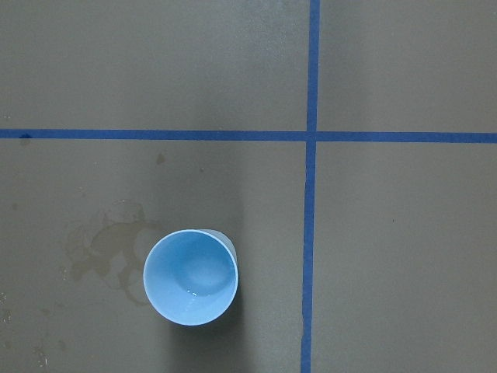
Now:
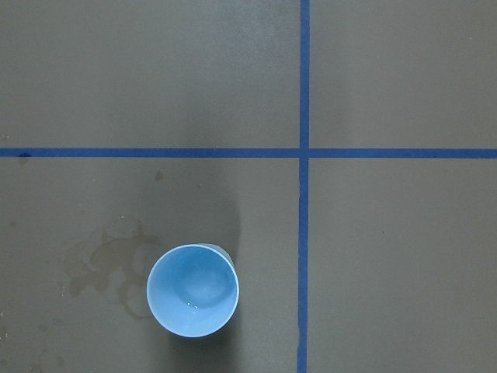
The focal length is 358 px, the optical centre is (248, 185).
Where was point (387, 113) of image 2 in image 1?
[401, 93]
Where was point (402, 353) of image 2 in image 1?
[412, 348]
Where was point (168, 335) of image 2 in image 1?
[168, 322]
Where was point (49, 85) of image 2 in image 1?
[49, 65]
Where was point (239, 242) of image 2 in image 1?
[242, 229]
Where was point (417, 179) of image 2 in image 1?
[432, 164]
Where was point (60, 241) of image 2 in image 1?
[61, 224]
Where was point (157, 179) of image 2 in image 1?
[158, 163]
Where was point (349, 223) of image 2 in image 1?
[358, 211]
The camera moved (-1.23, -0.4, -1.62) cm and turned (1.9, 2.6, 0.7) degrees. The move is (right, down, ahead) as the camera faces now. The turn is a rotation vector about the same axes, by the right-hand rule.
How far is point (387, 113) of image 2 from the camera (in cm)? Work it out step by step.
Match in image 1: (401, 93)
Lens distortion: small
Without the rotation = (401, 93) rotated by (-1.9, -2.6, -0.7) degrees = (380, 105)
Shift in y = 105 - 113 = -8 px, too small to triangulate
Depth by eye ≈ 38.1 cm
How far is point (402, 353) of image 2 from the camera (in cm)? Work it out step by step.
Match in image 1: (412, 348)
Lens distortion: small
Without the rotation = (412, 348) rotated by (-1.9, -2.6, -0.7) degrees = (397, 357)
Shift in x = 397 - 402 = -5 px, too small to triangulate
Depth by eye ≈ 37.4 cm
